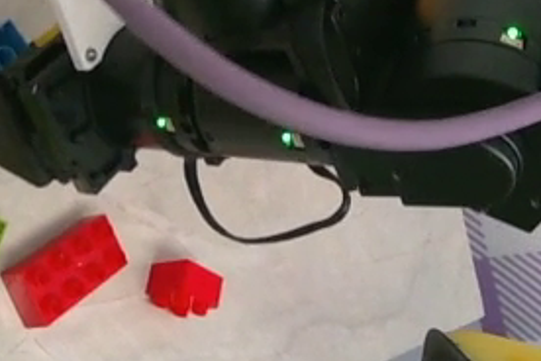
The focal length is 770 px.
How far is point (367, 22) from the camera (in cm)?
25.9
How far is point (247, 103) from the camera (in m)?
0.198
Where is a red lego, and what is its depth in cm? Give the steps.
Pixel: (79, 259)
Endpoints: (16, 305), (116, 238)
Apparent size = sqrt((116 - 16)^2 + (305 - 238)^2) = 120 px
Physical size: about 6.4 cm
Depth = focal length * physical size / apparent size = 770 * 6.4 / 120 = 41.1 cm
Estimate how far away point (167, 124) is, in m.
0.308
